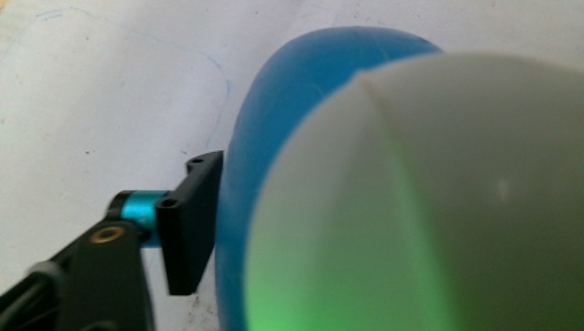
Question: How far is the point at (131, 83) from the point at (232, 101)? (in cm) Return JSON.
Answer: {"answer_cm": 7.9}

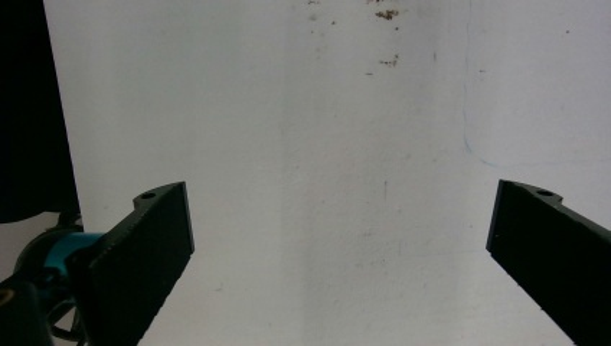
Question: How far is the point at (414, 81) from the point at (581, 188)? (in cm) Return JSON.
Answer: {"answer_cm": 17.2}

